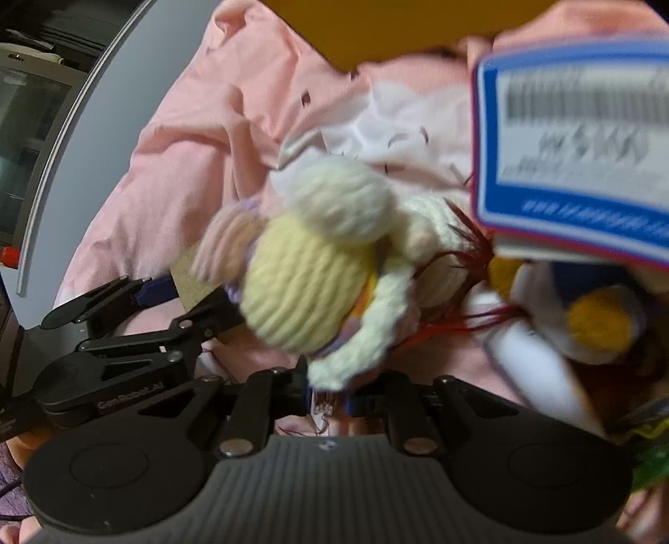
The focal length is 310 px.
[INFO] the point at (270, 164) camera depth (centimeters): 22
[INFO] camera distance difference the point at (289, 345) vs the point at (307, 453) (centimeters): 3
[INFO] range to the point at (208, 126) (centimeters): 22
